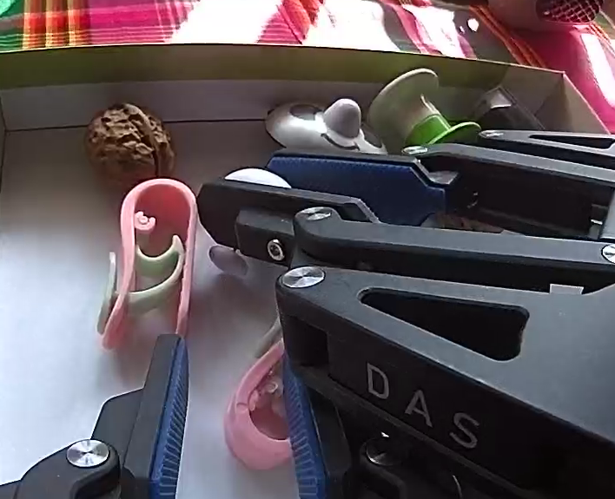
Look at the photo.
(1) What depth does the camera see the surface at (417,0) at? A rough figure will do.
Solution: roughly 30 centimetres
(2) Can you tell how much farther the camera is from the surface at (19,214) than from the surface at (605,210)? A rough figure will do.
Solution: roughly 4 centimetres
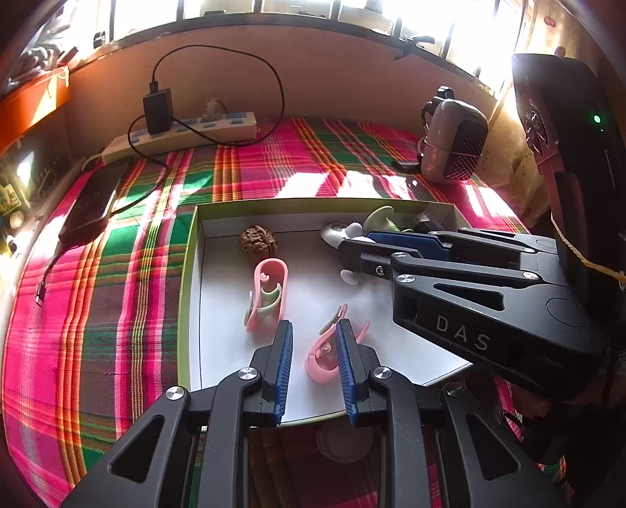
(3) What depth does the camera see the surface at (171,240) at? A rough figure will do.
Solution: roughly 18 centimetres
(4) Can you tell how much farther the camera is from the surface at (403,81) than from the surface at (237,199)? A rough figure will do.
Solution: roughly 16 centimetres
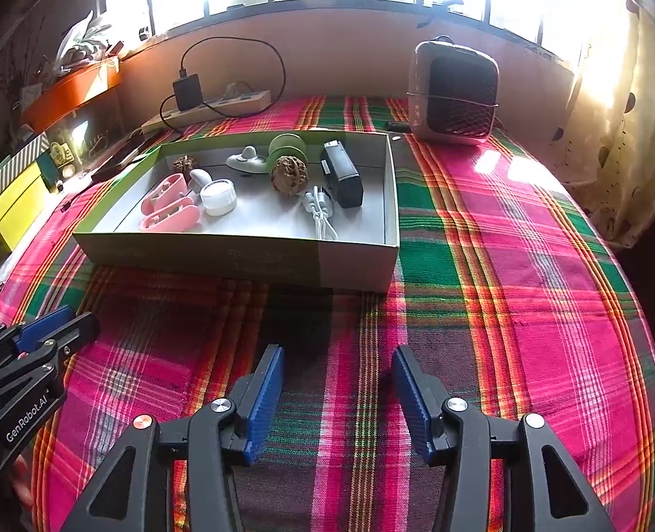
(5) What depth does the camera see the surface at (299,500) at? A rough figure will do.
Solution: roughly 8 centimetres
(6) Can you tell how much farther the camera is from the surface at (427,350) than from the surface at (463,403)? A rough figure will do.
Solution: roughly 5 centimetres
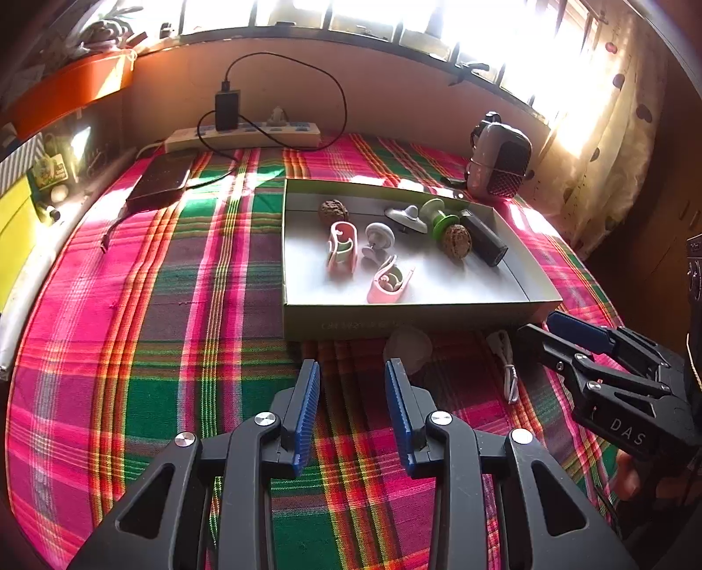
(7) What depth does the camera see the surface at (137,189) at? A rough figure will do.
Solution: roughly 22 centimetres
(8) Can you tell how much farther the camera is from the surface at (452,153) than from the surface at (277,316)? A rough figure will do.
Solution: roughly 39 centimetres
